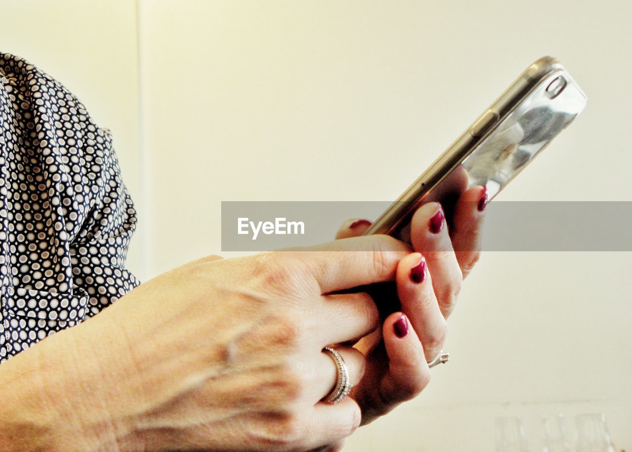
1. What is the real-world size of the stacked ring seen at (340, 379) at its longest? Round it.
2 cm
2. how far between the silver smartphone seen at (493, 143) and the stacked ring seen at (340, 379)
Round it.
11 cm
